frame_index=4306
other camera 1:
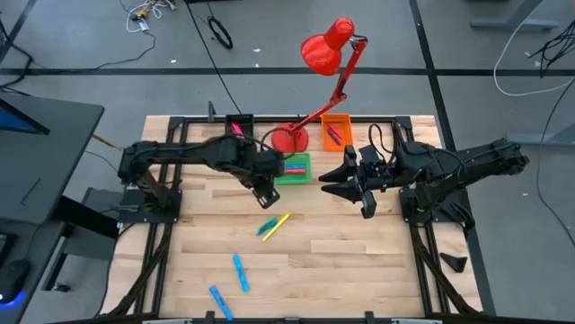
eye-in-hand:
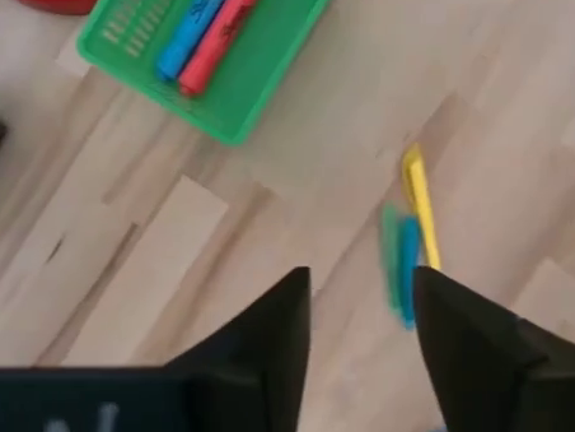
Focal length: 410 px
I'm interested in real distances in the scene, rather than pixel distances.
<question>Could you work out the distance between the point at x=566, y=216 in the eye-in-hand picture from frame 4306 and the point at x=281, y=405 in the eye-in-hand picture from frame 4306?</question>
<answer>331 mm</answer>
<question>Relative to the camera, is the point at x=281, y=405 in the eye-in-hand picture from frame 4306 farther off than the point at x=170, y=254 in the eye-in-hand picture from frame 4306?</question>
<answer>no</answer>
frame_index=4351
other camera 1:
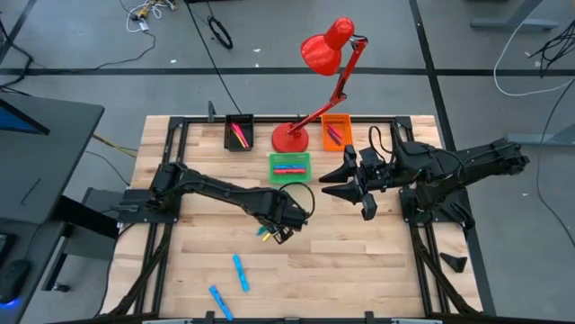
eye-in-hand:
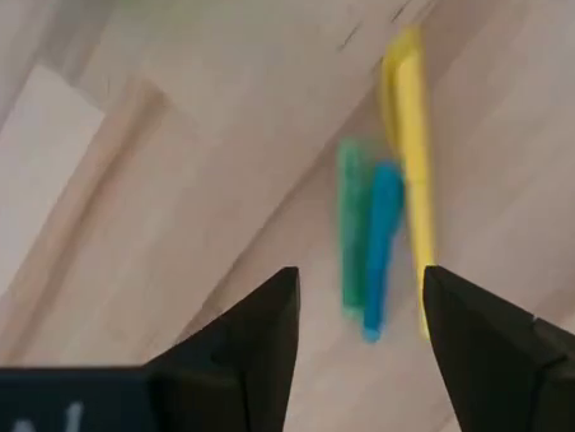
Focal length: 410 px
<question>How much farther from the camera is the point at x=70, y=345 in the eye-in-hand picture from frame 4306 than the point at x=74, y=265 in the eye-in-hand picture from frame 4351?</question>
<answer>97 mm</answer>
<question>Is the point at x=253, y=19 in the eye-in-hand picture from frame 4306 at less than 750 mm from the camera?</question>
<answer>yes</answer>
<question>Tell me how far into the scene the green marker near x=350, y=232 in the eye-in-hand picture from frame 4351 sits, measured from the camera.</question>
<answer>194 mm</answer>
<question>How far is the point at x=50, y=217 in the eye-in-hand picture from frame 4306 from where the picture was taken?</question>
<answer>323 mm</answer>
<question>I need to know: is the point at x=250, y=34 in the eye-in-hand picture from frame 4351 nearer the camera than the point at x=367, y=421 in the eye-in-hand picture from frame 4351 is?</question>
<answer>yes</answer>
